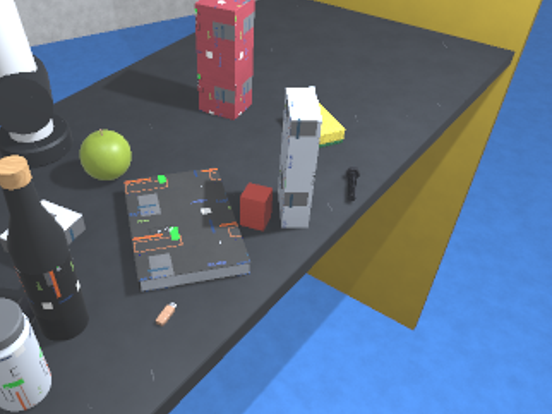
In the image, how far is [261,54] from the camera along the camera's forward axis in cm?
121.0

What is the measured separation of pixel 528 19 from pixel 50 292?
1085mm

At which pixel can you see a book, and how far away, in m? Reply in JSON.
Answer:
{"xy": [184, 231], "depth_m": 0.733}

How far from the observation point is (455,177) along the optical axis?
147.2 centimetres

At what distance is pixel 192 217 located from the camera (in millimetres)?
756

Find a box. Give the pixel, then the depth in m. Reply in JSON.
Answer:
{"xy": [299, 155], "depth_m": 0.706}

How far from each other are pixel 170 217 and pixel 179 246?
0.201 feet

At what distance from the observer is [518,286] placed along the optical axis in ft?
6.648

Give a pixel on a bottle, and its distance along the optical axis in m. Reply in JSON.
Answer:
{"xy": [42, 255], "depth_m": 0.520}

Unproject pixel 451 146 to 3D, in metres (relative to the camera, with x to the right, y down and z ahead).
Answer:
(0.426, -0.143, 1.435)

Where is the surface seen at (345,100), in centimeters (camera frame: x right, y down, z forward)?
(12.5, -19.5, 106.7)

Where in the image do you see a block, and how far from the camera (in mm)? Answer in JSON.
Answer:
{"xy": [256, 207], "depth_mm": 751}

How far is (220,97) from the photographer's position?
98.3 cm

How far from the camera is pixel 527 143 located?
2.741m

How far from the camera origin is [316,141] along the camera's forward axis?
2.280 feet

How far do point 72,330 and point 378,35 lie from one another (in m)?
0.981

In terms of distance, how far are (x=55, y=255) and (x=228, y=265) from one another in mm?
228

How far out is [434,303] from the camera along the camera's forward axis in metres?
1.938
